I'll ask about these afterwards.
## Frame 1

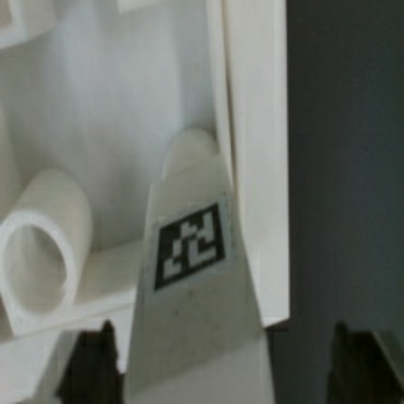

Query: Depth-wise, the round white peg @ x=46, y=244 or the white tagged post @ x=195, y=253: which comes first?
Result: The white tagged post
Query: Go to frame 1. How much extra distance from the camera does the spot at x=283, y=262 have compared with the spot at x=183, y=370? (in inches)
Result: About 2.6 in
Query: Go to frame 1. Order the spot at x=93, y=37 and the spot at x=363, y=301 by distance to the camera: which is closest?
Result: The spot at x=93, y=37
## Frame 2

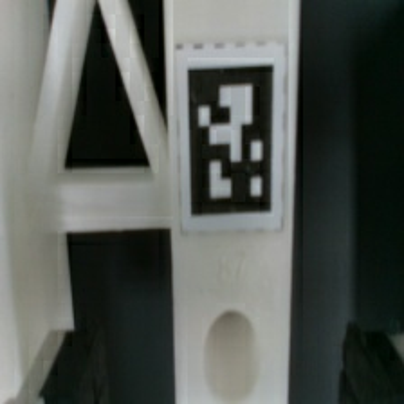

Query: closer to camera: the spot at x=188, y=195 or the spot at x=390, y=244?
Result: The spot at x=188, y=195
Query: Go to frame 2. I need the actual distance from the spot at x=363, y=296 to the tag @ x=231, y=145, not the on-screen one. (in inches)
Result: About 2.8 in
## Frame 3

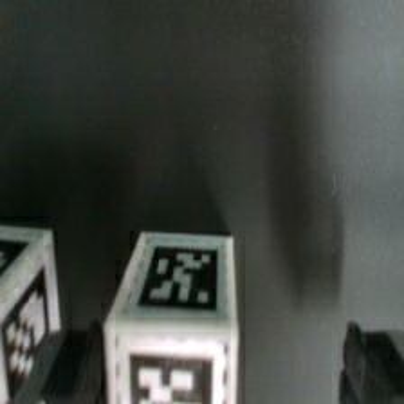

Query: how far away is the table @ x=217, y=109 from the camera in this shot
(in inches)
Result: About 3.4 in
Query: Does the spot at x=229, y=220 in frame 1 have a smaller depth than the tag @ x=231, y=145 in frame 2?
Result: No
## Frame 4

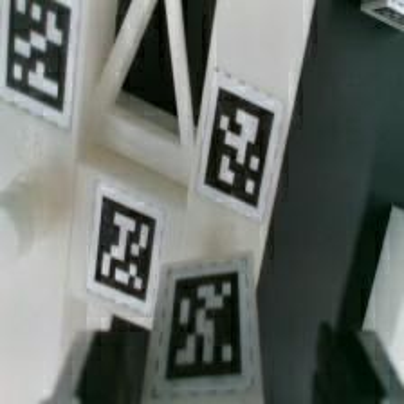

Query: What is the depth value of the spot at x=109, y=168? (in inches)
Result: About 4.4 in
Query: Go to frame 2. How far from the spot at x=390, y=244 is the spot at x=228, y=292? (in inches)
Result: About 2.7 in
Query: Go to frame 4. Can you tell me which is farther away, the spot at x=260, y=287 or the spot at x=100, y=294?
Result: The spot at x=260, y=287
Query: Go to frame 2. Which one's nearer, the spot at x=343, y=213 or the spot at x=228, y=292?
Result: The spot at x=228, y=292
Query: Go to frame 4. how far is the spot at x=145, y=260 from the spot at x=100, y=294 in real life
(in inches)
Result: About 0.8 in
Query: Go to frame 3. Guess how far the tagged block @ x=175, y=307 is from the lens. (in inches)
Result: About 2.8 in
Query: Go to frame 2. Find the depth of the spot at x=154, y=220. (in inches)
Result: About 3.1 in
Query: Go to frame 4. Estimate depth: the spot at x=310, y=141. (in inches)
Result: About 7.8 in
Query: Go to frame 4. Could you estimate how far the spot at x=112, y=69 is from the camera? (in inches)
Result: About 4.3 in
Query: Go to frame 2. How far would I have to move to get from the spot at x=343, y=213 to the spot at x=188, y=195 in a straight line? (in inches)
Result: About 2.4 in
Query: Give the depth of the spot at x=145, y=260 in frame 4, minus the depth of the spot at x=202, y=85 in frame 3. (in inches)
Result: 1.1 in
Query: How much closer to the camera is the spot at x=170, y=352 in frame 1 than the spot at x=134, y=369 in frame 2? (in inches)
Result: 1.8 in
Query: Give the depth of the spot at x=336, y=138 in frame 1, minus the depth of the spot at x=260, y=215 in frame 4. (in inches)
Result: 1.6 in
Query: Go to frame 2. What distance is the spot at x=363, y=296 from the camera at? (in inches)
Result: About 4.2 in
